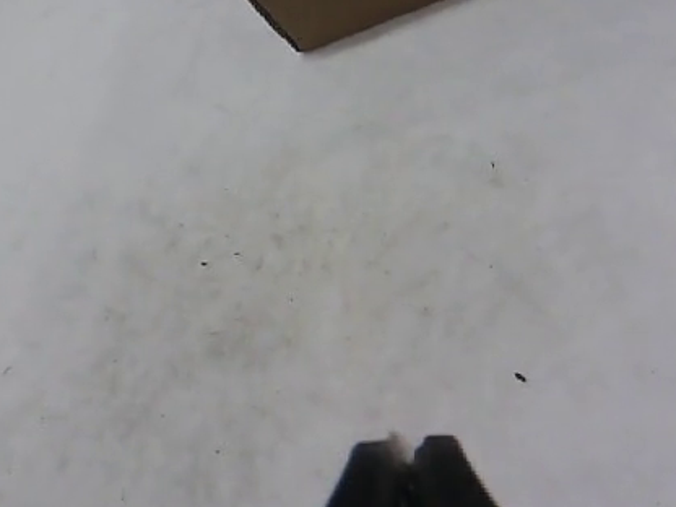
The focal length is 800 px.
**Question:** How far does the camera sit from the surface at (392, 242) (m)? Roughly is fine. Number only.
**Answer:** 0.30

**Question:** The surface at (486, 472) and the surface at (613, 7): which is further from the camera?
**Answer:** surface at (613, 7)

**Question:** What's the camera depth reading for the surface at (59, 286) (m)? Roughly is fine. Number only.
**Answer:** 0.42

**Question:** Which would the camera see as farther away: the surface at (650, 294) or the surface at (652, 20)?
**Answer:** surface at (652, 20)

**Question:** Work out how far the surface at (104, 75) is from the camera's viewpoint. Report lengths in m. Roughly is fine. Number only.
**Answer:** 0.50

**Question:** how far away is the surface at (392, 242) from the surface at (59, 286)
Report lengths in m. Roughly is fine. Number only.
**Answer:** 0.20

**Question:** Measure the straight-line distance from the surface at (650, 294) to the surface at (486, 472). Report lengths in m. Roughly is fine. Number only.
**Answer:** 0.07

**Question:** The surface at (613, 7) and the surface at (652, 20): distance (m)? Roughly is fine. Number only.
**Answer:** 0.02

